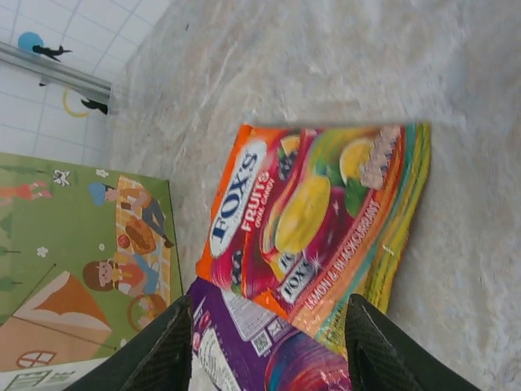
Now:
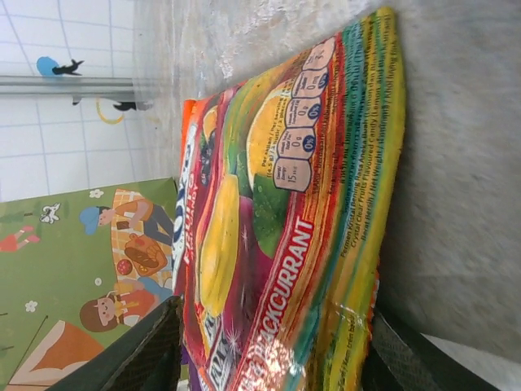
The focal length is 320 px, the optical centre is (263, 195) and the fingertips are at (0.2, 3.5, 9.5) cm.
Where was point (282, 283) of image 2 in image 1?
[360, 230]
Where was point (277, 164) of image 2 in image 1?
[363, 175]
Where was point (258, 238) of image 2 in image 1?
[347, 208]
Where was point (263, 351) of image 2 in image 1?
[341, 266]
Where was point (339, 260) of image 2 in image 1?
[390, 223]
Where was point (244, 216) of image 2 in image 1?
[336, 196]
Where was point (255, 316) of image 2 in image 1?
[339, 246]
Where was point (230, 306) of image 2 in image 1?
[315, 244]
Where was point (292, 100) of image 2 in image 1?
[375, 148]
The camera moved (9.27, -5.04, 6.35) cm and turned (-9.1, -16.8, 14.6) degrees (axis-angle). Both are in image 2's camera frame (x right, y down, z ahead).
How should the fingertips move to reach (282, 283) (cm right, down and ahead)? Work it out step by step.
Same point in image 1: (360, 230)
Lens distortion: small
With the camera's turn undone = (360, 230) rotated by (9.1, 16.8, -14.6) degrees = (476, 138)
Shift in x = 476 - 282 = 194 px
Pixels from centre = 476 - 263 = 213 px
Depth = (focal length · move right - pixels from centre · move ahead) / shift = (320 · 9.27 - 213 · 6.35) / 194 = (2966.4 - 1352.55) / 194 = 1613.85 / 194 = 8.3 cm
Right of the camera = (x - centre x) · depth / focal length = (282 - 263) · 8.3 / 320 = 0.5 cm
Down from the camera = (y - centre y) · depth / focal length = (283 - 195) · 8.3 / 320 = 2.3 cm
From the fingertips = (right, down, depth) - fingertips = (0.5, 2.3, 8.3) - (0.2, 3.5, 9.5) = (0.3, -1.2, -1.2) cm
Is that point where the fingertips would close? maybe
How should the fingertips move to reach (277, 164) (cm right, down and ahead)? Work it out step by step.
Same point in image 1: (363, 175)
Lens distortion: small
With the camera's turn undone = (363, 175) rotated by (9.1, 16.8, -14.6) degrees = (467, 73)
Shift in x = 467 - 277 = 190 px
Pixels from centre = 467 - 263 = 204 px
Depth = (focal length · move right - pixels from centre · move ahead) / shift = (320 · 9.27 - 204 · 6.35) / 190 = (2966.4 - 1295.4) / 190 = 1671 / 190 = 8.8 cm
Right of the camera = (x - centre x) · depth / focal length = (277 - 263) · 8.8 / 320 = 0.4 cm
Down from the camera = (y - centre y) · depth / focal length = (164 - 195) · 8.8 / 320 = -0.9 cm
From the fingertips = (right, down, depth) - fingertips = (0.4, -0.9, 8.8) - (0.2, 3.5, 9.5) = (0.2, -4.4, -0.7) cm
Is that point where the fingertips would close? no
